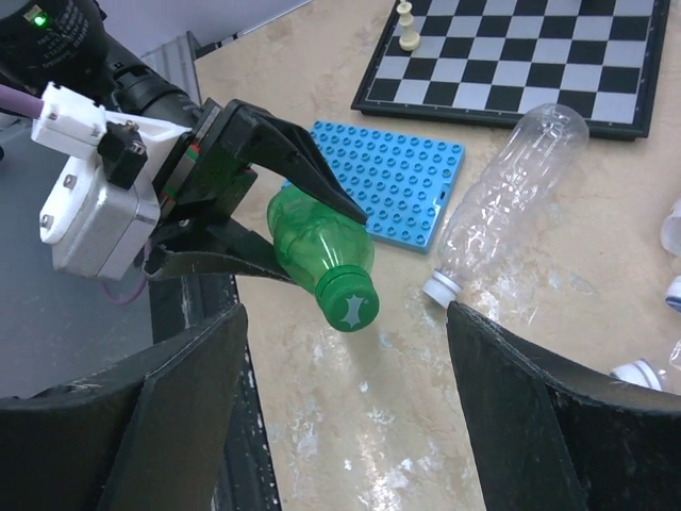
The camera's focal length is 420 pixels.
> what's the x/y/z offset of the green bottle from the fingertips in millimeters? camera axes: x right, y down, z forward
-13, -26, 91
